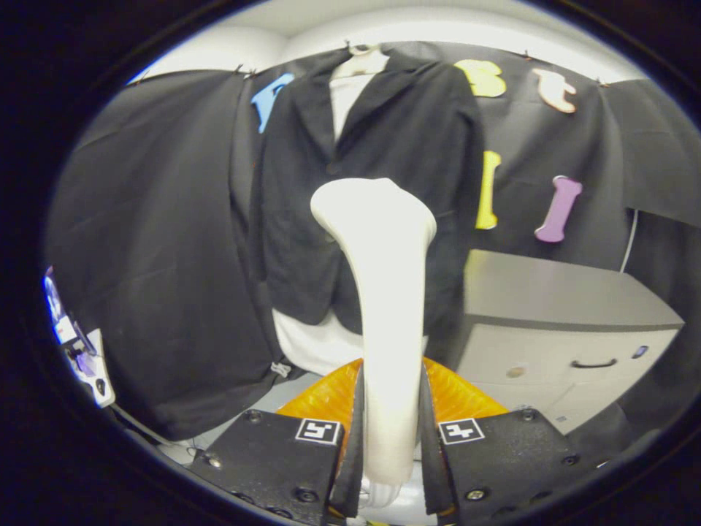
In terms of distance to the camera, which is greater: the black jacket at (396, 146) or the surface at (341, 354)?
the surface at (341, 354)
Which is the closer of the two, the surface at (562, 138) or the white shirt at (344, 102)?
the white shirt at (344, 102)
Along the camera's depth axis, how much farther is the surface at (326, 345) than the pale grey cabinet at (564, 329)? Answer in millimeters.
270 millimeters
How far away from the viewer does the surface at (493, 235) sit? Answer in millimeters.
750 millimeters
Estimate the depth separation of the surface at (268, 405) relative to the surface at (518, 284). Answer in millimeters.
778 millimeters
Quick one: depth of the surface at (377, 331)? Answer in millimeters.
123 millimeters
